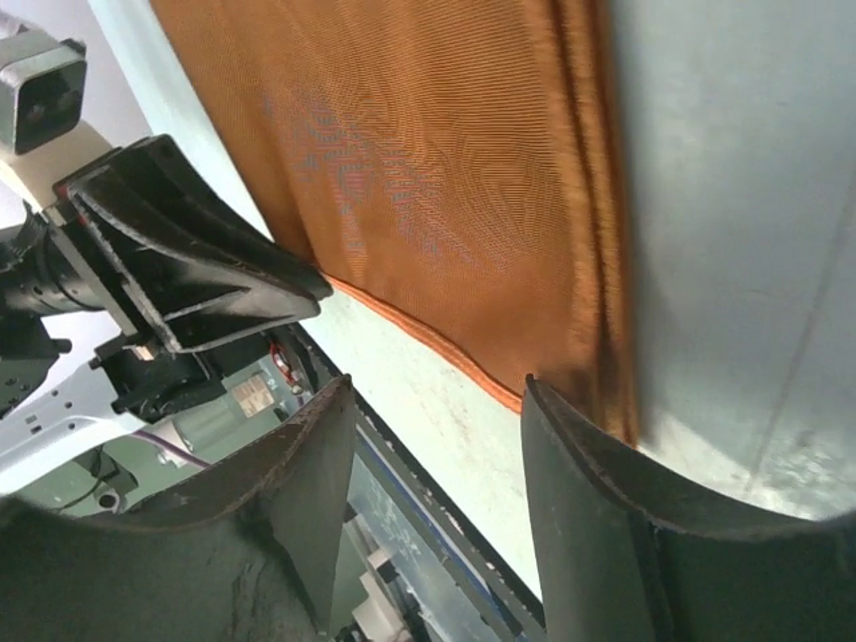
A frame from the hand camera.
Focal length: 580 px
would 0.1 m of forward travel leave the gripper short of the cloth located at (408, 113)
Return a boolean. -> false
